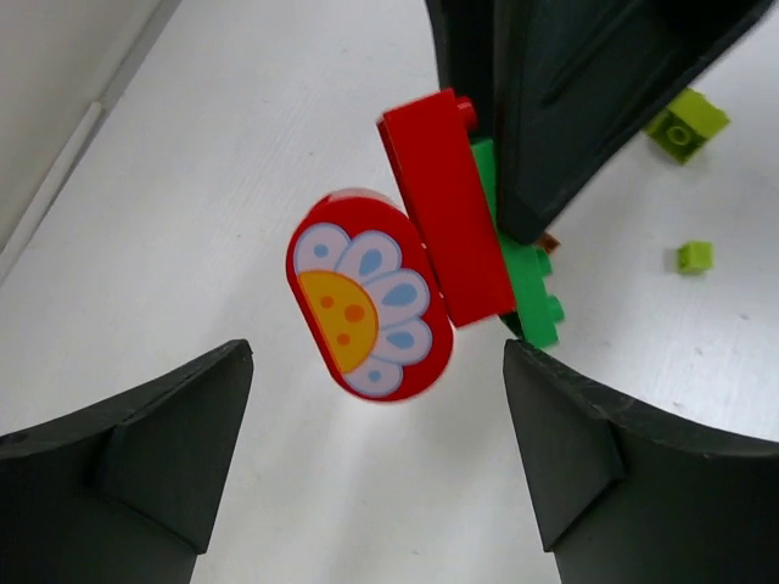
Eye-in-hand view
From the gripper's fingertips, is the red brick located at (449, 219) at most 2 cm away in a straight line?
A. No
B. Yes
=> A.
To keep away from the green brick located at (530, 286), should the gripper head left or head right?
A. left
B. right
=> A.
